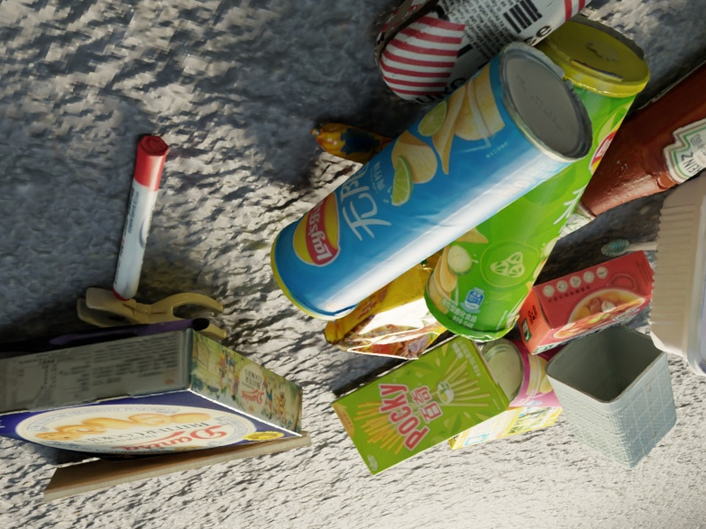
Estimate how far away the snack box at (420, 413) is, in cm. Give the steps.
Edge pixels: (353, 443), (490, 371)
Physical size across the view ≈ 15.1 cm
Size in the image = sqrt((490 - 353)^2 + (443 - 371)^2) = 155 px
Focal length ≈ 830 px
Distance = focal length * physical size / size in the image = 830 * 15.1 / 155 = 80.9 cm
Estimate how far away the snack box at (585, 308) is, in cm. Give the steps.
Edge pixels: (517, 327), (653, 277)
Physical size across the view ≈ 13.1 cm
Size in the image = sqrt((653 - 517)^2 + (327 - 277)^2) = 145 px
Distance = focal length * physical size / size in the image = 830 * 13.1 / 145 = 75.0 cm
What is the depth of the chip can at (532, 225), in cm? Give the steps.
Edge pixels: (610, 27), (445, 328)
Physical size across the view ≈ 22.2 cm
Size in the image = sqrt((610 - 445)^2 + (328 - 27)^2) = 343 px
Distance = focal length * physical size / size in the image = 830 * 22.2 / 343 = 53.7 cm
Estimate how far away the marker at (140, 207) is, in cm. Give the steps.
Edge pixels: (155, 135), (119, 297)
Physical size across the view ≈ 10.3 cm
Size in the image = sqrt((155 - 119)^2 + (297 - 135)^2) = 166 px
Distance = focal length * physical size / size in the image = 830 * 10.3 / 166 = 51.5 cm
